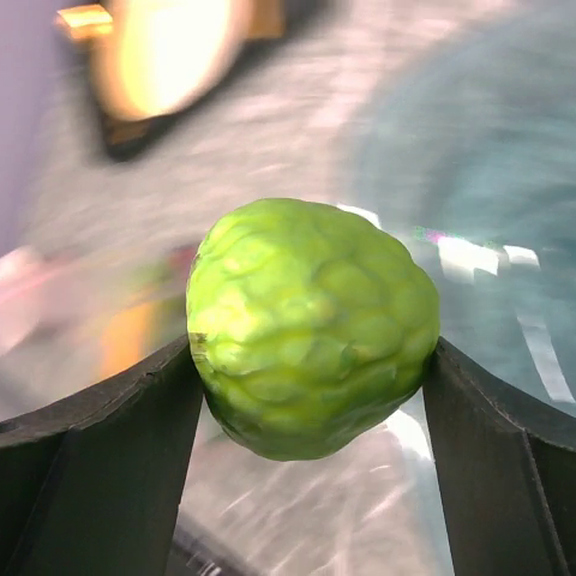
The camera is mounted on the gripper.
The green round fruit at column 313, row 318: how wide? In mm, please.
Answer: 66
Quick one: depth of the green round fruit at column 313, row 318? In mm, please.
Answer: 106
